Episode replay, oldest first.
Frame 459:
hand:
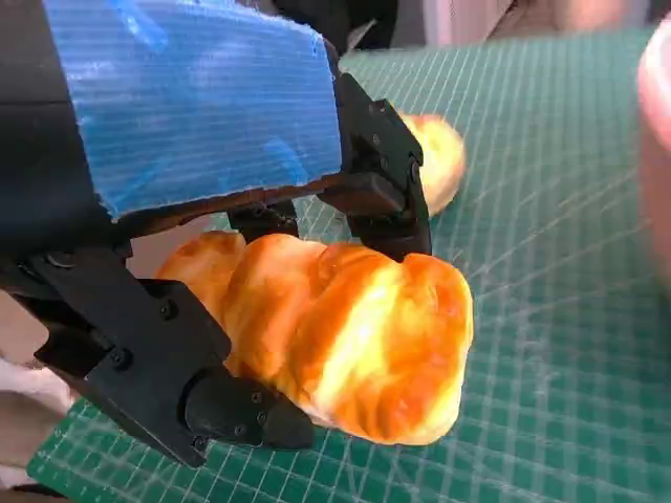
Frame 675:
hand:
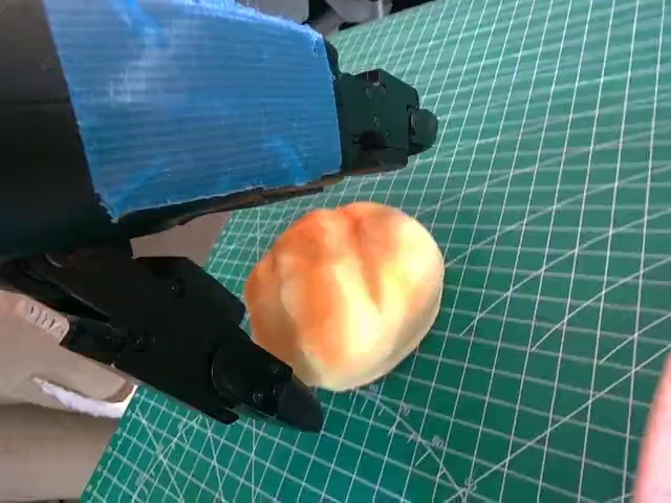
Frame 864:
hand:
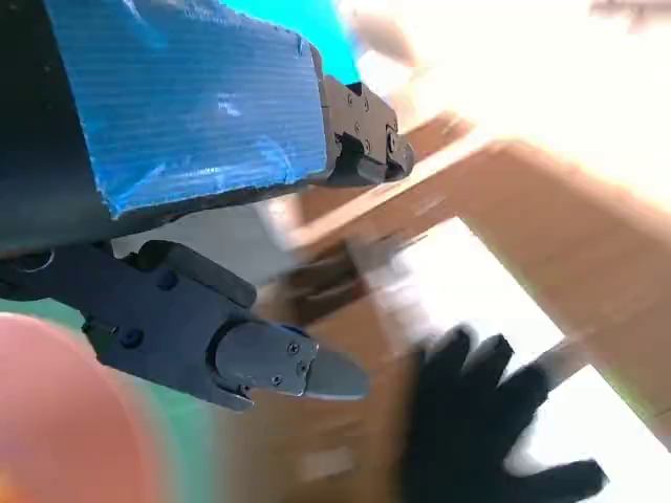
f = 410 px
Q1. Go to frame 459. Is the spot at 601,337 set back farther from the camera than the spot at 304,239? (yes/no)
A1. No

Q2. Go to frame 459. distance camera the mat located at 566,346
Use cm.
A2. 16.5

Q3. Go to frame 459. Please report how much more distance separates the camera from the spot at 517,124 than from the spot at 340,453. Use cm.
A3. 11.7

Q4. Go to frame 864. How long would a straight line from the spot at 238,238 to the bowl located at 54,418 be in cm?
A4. 87.5

